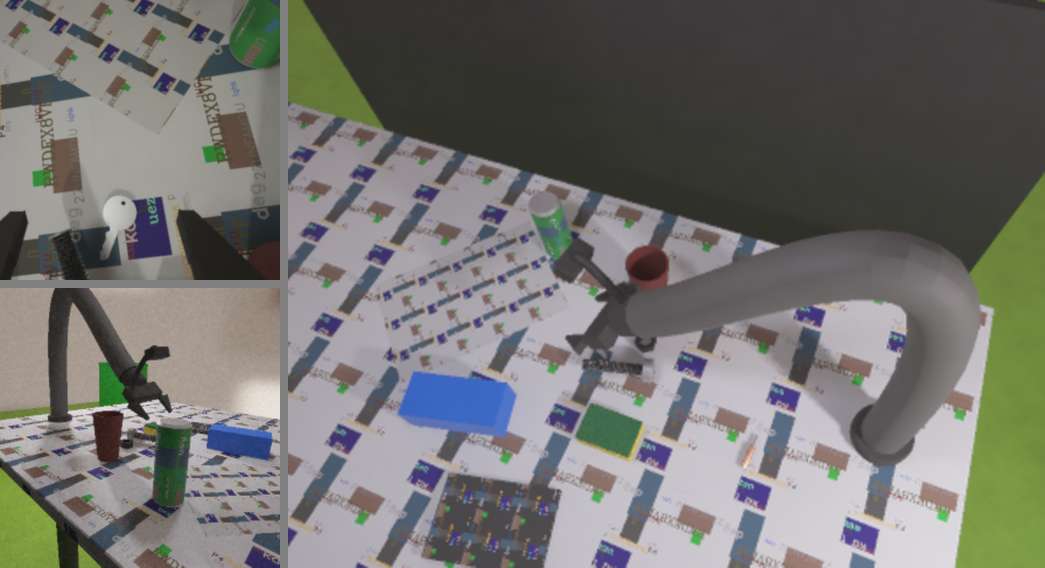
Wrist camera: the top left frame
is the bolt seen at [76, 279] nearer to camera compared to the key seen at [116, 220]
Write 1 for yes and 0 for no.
1

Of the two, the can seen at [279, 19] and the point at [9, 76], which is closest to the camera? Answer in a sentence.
Comparing how far the can seen at [279, 19] and the point at [9, 76] are from the camera, the nearer is the can seen at [279, 19].

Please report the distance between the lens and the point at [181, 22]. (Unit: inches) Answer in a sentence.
Relative to the camera, the point at [181, 22] sits at a depth of 10.9 inches.

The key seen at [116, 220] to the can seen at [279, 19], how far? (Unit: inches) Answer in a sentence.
The vector from the key seen at [116, 220] to the can seen at [279, 19] has a length of 7.6 inches.

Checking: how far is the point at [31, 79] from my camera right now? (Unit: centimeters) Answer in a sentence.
The point at [31, 79] is at a depth of 25.5 centimeters.

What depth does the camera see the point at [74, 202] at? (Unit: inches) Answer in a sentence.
The estimated depth of the point at [74, 202] from the camera is 8.7 inches.

